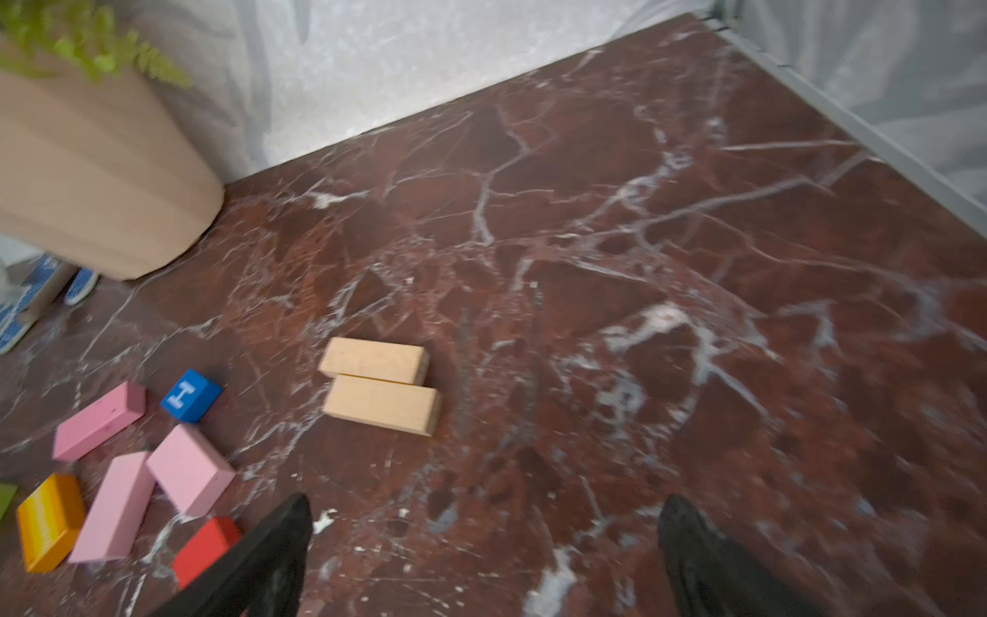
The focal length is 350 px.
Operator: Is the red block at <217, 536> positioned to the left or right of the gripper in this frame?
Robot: Left.
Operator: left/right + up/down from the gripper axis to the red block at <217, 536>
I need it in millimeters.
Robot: 153 millimeters to the left, then 115 millimeters down.
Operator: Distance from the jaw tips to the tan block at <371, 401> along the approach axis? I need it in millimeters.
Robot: 116 millimeters.
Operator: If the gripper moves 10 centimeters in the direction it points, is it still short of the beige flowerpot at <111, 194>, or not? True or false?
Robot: True.
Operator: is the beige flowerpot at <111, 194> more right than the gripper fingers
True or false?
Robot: False.
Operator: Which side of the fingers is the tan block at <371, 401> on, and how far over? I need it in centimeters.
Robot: 7 centimeters to the left.
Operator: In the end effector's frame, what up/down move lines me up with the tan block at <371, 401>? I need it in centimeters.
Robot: 6 centimeters down.
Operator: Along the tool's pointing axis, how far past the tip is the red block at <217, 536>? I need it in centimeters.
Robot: 7 centimeters.
